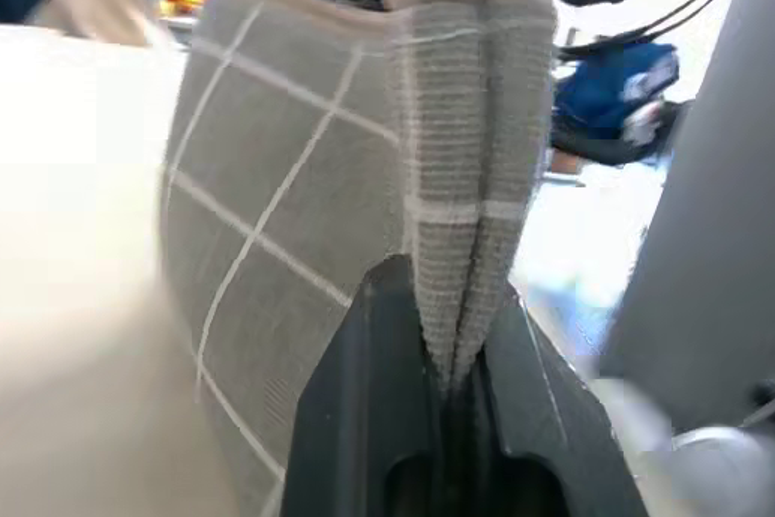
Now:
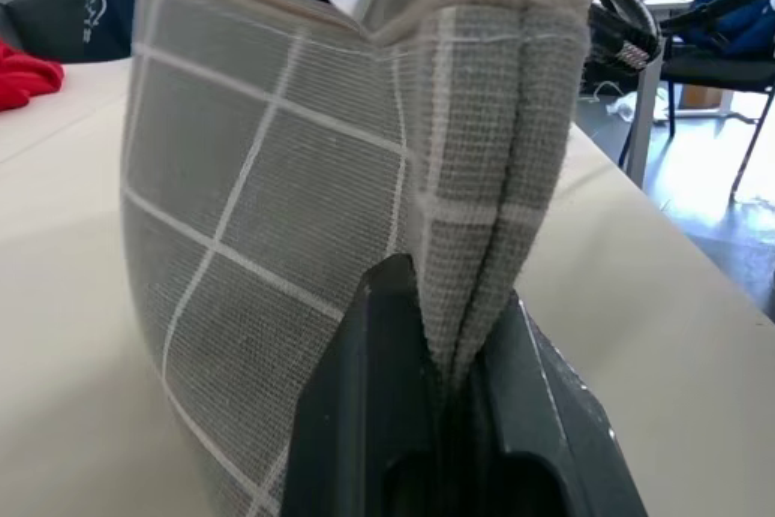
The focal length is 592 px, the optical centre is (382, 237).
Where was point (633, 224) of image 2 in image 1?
hidden
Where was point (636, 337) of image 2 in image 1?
hidden
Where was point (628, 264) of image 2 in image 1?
hidden
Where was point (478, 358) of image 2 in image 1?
on the gripper
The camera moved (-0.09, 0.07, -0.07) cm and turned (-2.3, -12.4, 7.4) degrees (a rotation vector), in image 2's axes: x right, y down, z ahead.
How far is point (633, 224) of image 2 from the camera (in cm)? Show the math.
In image 1: hidden, so can't triangulate
Depth by eye ≈ 31.1 cm
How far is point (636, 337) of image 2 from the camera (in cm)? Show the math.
In image 1: hidden, so can't triangulate
Depth by eye ≈ 22.6 cm
